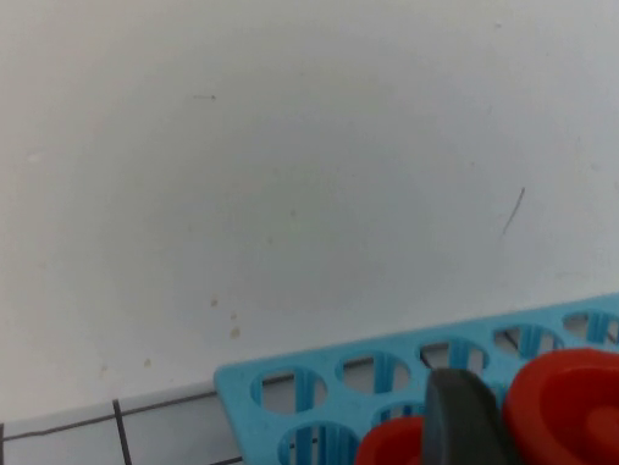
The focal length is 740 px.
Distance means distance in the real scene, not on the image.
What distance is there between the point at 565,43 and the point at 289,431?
220 millimetres

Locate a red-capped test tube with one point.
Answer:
[592,428]

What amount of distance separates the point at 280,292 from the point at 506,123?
0.436ft

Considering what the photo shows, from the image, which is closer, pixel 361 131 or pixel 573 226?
pixel 361 131

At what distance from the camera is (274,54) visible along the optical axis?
300mm

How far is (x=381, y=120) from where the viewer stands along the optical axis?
1.086 ft

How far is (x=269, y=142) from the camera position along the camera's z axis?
0.317 m

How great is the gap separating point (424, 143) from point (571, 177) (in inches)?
3.53

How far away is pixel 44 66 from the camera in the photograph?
0.887 feet

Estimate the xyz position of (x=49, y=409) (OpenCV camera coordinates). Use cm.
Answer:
(-12.1, 8.3, 34.4)

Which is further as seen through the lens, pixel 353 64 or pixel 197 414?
pixel 197 414

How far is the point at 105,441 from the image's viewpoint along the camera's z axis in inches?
13.44

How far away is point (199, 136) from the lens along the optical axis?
0.999ft

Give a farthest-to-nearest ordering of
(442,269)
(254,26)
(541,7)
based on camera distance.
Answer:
(442,269), (541,7), (254,26)

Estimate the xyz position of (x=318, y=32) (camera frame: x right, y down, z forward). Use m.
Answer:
(0.003, -0.081, 0.303)

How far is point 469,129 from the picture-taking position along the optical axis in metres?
0.350

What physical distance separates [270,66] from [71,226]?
0.104 m

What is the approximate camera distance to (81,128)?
0.286 metres
